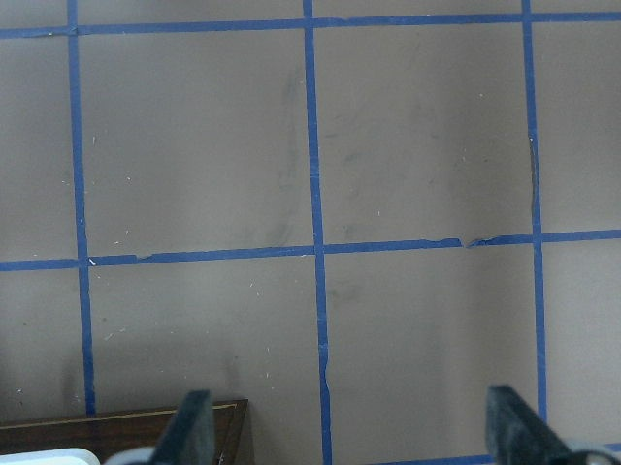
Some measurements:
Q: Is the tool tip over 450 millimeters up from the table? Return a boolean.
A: False
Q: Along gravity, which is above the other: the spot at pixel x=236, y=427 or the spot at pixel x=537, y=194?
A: The spot at pixel x=236, y=427
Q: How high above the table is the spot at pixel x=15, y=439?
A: 30 millimeters
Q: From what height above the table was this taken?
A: 471 millimeters
